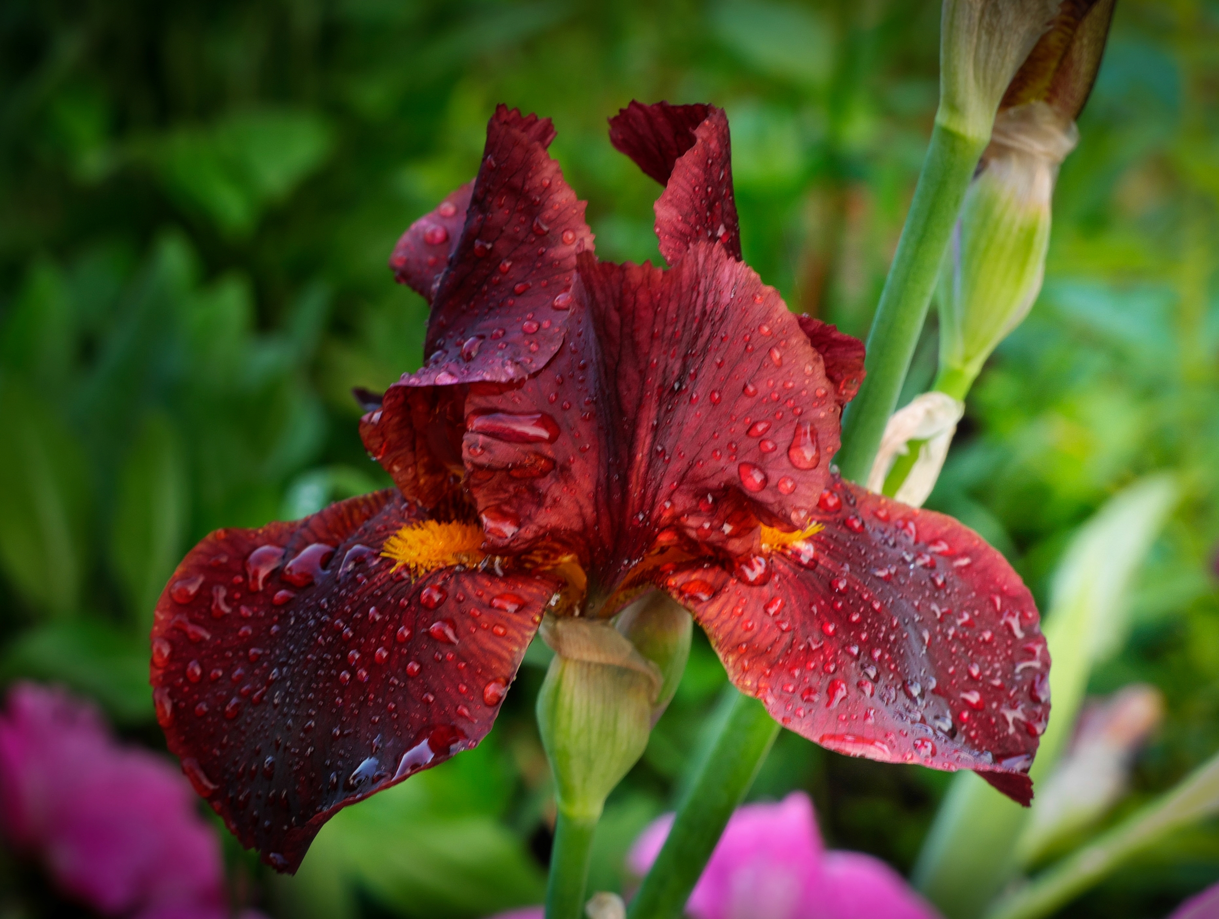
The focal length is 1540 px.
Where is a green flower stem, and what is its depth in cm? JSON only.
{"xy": [908, 294], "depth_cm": 20.8}
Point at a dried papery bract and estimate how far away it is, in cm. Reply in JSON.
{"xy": [930, 446], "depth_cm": 22.4}
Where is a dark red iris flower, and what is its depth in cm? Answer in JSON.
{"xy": [591, 517], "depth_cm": 19.8}
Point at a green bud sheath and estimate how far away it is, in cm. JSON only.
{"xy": [1000, 241], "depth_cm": 22.0}
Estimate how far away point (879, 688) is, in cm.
19.2
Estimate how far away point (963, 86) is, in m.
0.202
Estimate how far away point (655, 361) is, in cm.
19.3
